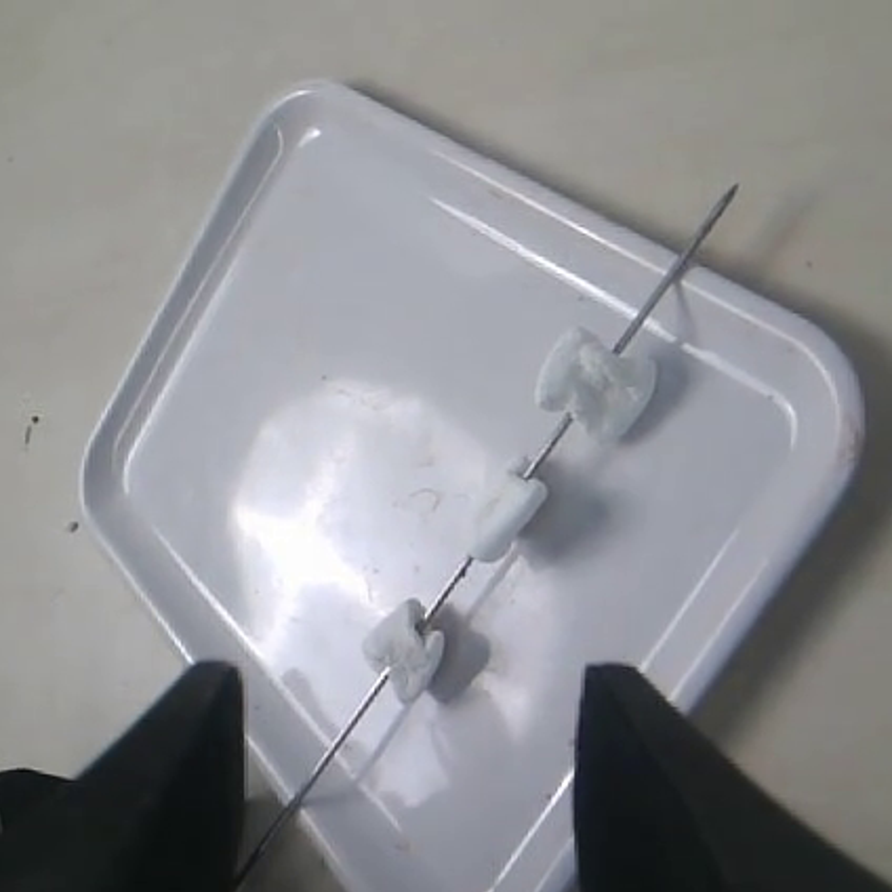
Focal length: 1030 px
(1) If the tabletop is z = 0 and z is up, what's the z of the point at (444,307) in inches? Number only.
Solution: 0.0
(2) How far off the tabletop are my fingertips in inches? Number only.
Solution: 5.8
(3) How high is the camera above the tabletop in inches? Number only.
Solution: 9.6
